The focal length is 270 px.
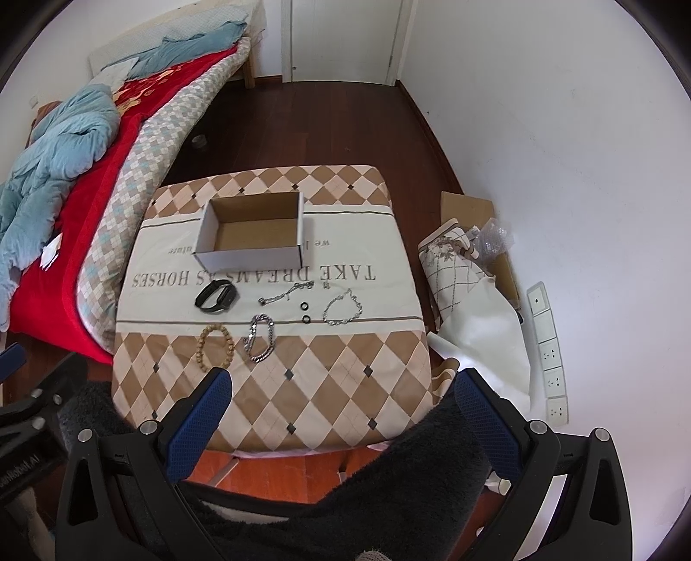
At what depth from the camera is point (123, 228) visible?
48.2 centimetres

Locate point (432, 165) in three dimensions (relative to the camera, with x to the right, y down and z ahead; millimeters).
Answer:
(492, -711, 1303)

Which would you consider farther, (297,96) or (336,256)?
(297,96)

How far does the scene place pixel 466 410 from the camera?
0.311ft

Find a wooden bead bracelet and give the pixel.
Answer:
(216, 345)

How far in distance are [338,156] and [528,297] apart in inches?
43.37

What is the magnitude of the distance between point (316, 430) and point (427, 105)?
1794mm

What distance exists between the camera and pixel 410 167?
1271mm

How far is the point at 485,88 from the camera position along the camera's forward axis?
29.55 inches

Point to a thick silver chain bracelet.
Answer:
(260,336)

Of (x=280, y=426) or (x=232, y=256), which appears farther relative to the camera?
(x=232, y=256)

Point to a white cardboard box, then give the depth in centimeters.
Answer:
(255, 234), 48.1 centimeters

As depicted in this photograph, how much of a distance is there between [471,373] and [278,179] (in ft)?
1.870

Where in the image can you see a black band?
(216,296)

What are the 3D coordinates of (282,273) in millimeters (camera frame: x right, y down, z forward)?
(-106, -35, 454)

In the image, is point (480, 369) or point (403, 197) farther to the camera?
point (403, 197)

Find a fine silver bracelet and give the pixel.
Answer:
(343,307)

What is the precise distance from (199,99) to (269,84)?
127.8cm

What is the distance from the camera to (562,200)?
0.541 metres

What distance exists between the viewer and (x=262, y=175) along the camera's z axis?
550 millimetres

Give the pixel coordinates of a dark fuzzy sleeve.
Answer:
[388, 496]

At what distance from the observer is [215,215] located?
0.463m

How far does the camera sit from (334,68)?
1.591 metres
